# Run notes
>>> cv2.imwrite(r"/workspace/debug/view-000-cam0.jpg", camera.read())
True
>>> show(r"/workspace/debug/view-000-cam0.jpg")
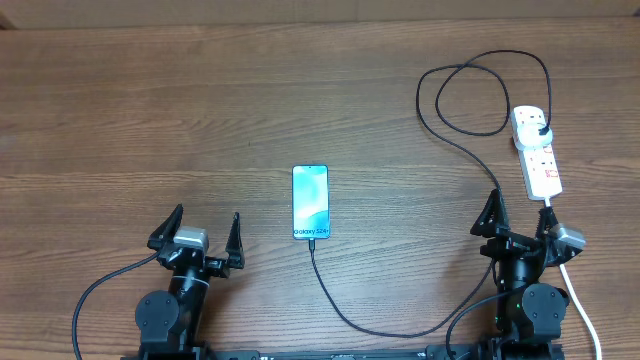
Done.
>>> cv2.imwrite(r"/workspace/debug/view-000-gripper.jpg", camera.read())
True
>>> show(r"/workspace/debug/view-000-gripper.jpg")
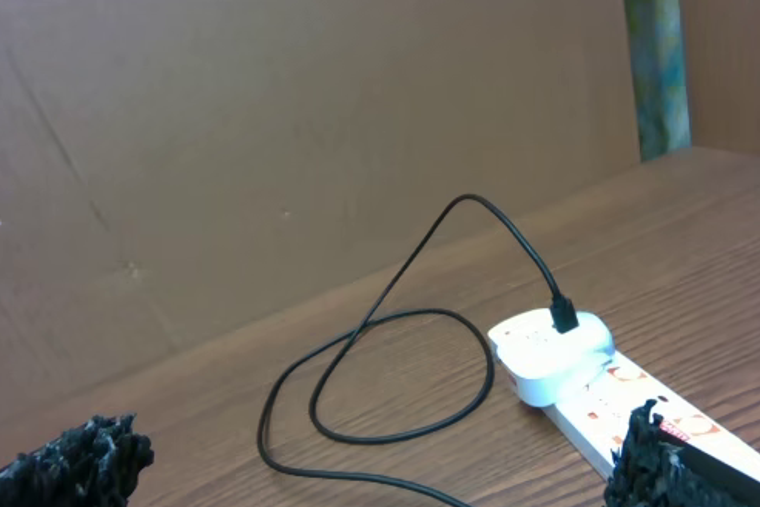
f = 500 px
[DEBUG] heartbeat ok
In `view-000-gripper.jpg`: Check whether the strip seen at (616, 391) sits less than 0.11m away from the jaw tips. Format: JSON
{"result": false}
